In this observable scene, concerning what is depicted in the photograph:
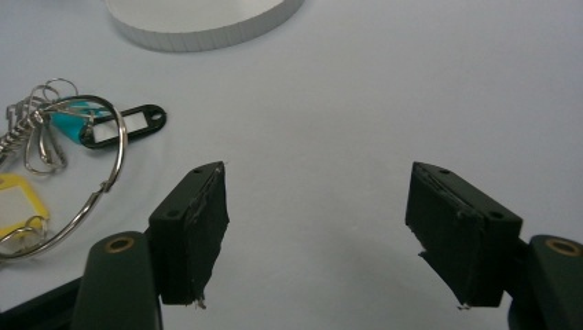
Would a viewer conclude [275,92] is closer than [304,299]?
No

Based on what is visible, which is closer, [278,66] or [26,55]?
[278,66]

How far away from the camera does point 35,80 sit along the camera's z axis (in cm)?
21.1

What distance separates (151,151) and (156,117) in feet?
0.085

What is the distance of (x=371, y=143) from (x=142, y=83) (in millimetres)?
156

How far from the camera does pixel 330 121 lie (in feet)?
0.567

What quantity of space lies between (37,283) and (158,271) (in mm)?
111

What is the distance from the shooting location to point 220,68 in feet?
0.671

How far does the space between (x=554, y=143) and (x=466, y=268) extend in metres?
0.135

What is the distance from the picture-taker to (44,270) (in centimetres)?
13.7

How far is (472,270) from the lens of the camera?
68 millimetres

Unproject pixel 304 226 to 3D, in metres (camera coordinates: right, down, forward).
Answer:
(0.006, 0.029, 0.140)

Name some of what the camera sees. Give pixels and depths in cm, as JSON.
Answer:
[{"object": "yellow tag", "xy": [21, 200], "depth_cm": 15.2}, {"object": "black tag", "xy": [136, 123], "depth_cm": 17.7}]

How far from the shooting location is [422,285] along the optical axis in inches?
4.86

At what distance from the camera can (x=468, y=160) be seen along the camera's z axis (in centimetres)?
15.4

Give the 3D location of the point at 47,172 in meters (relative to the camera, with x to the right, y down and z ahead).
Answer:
(-0.134, 0.004, 0.164)

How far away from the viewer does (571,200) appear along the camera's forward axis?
13.9 cm

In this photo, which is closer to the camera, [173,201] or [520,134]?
[173,201]
